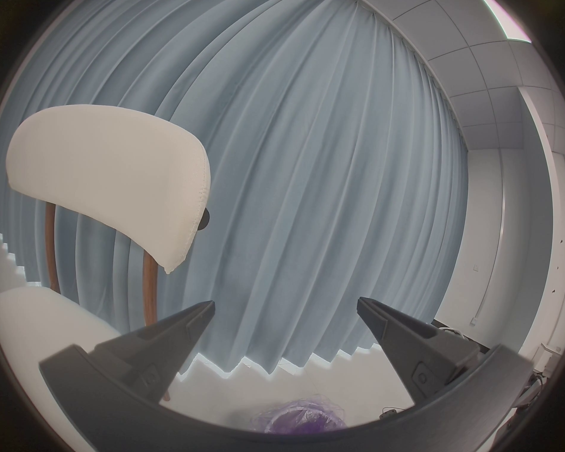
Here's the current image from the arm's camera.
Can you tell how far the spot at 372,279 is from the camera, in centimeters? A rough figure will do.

66

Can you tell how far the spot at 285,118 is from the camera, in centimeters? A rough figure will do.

46

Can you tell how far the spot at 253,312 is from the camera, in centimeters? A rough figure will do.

54

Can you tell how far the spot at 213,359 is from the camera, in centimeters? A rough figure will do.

50

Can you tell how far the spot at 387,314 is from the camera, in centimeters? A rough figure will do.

6

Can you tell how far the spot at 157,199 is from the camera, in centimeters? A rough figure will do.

13

